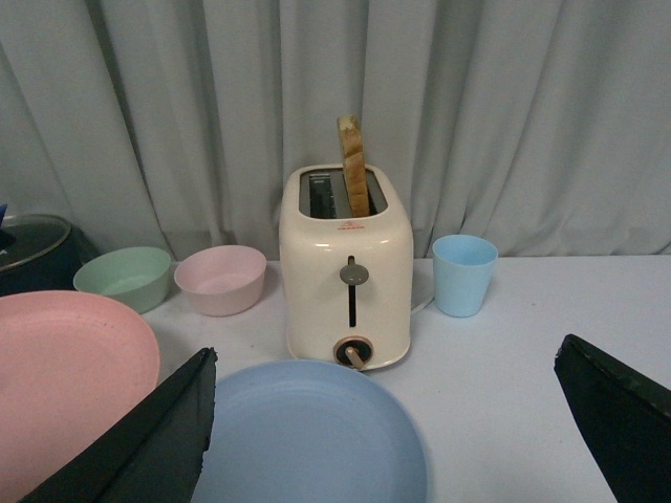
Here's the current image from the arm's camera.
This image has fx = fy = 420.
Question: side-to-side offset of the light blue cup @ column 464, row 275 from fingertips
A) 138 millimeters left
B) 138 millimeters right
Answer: B

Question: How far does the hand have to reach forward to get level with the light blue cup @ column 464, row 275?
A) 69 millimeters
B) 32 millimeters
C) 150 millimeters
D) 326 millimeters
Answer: D

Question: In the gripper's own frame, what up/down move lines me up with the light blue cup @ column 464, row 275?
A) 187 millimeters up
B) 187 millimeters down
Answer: B

